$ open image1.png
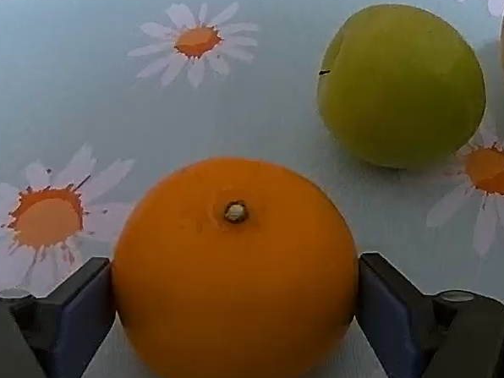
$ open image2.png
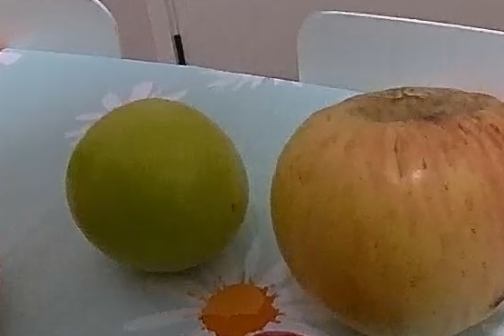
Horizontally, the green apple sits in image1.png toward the right.
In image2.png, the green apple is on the left.
